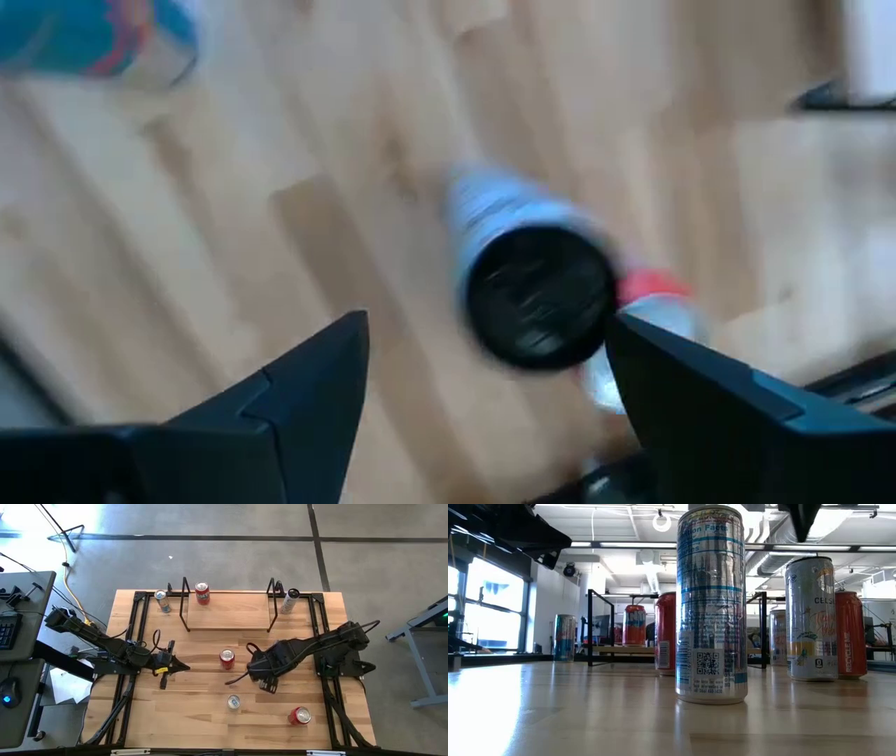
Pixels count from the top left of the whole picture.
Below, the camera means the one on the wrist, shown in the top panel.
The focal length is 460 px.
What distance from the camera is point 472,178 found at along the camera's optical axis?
283 millimetres

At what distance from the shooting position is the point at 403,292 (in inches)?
12.09

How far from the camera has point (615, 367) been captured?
0.332 feet

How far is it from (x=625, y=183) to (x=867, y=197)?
189 millimetres

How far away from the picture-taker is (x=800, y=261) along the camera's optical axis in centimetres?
33.8

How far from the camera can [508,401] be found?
343 millimetres

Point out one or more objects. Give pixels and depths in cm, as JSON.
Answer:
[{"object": "white dark-topped can", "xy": [539, 286], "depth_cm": 14.7}]

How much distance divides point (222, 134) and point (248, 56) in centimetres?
4.7

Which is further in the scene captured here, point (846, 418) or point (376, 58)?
point (376, 58)

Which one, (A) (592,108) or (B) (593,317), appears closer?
(B) (593,317)

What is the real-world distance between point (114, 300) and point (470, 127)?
251 millimetres

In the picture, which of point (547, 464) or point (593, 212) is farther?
point (547, 464)

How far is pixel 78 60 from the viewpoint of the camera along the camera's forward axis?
6.50 inches

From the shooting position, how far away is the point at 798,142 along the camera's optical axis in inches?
12.19

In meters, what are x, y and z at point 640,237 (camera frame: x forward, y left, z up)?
(0.317, -0.128, 0.011)

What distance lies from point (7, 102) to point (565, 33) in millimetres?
317

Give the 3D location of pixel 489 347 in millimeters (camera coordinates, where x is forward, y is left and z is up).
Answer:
(151, -11, -31)

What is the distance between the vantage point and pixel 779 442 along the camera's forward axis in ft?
0.191
